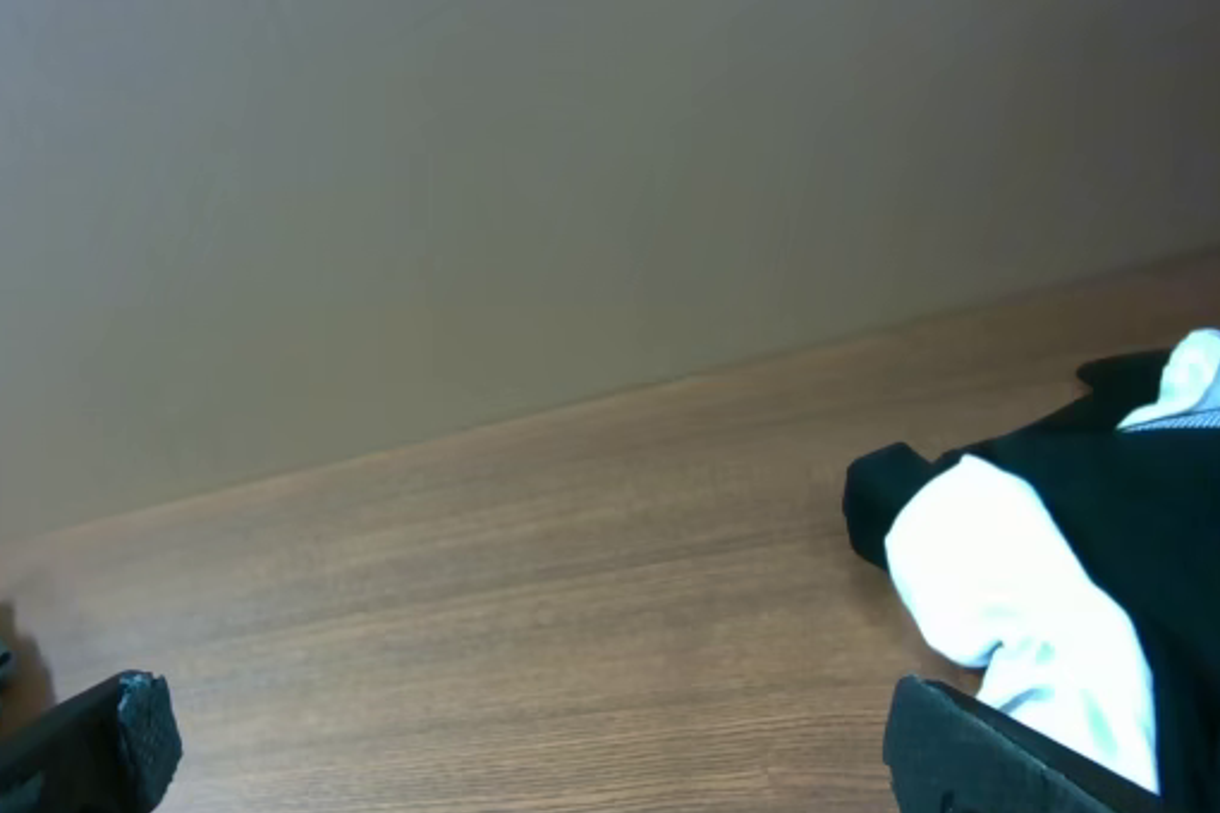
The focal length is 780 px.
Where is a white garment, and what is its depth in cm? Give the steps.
Position in the image: (1003, 598)
Edges: (983, 680), (1101, 593)
Size in pixels = √((1101 - 983)² + (680 - 593)²) = 147 px
Real size ≈ 5.2 cm
Distance = focal length × real size / size in pixels = 780 × 5.2 / 147 = 27.6 cm
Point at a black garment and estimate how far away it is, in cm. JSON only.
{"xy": [1173, 503], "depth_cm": 32.0}
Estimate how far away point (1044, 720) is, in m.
0.248
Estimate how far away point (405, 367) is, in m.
0.640
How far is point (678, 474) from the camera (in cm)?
49.4
